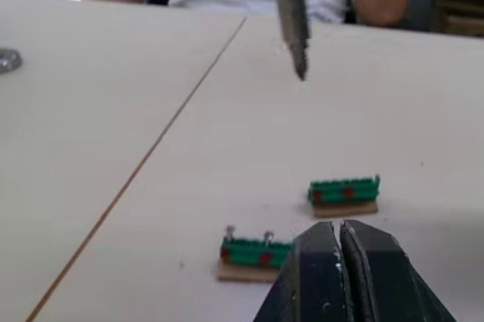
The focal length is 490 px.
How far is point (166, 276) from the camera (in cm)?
27.6
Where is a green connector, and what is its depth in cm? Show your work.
Position in the image: (333, 191)
Edge pixels: (307, 194), (378, 188)
Span in pixels = sqrt((378 - 307)**2 + (194 - 188)**2) = 71 px
Actual span ~ 4.8 cm
Distance from the camera = focal length * actual span / span in pixels = 490 * 4.8 / 71 = 33.1 cm
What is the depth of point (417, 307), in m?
0.068
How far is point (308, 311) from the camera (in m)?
0.068
